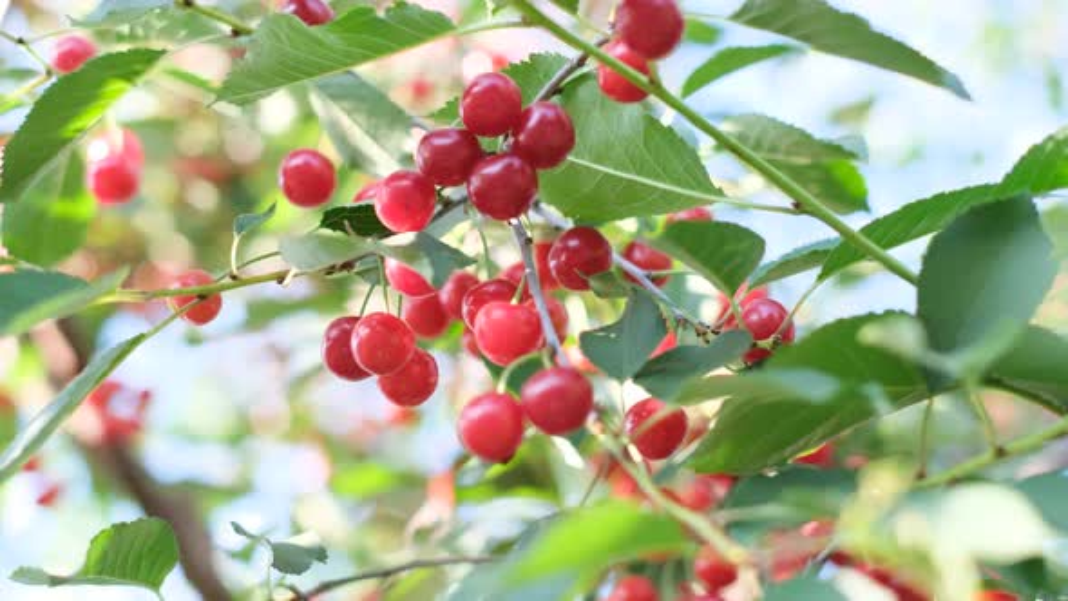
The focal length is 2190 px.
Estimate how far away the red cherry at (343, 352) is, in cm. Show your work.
Opposite edges: (339, 317), (350, 381)
Physical size ≈ 2.0 cm
Size in the image = √((350 - 339)² + (381 - 317)²) = 65 px
Depth = focal length · physical size / size in the image = 2190 · 2.0 / 65 = 67.4 cm
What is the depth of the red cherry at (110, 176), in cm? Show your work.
Opposite edges: (87, 179), (140, 179)
Physical size ≈ 2.3 cm
Size in the image = 140 - 87 = 53 px
Depth = focal length · physical size / size in the image = 2190 · 2.3 / 53 = 95.0 cm
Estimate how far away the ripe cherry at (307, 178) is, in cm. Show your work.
Opposite edges: (307, 148), (307, 208)
Physical size ≈ 2.2 cm
Size in the image = 208 - 148 = 60 px
Depth = focal length · physical size / size in the image = 2190 · 2.2 / 60 = 80.3 cm
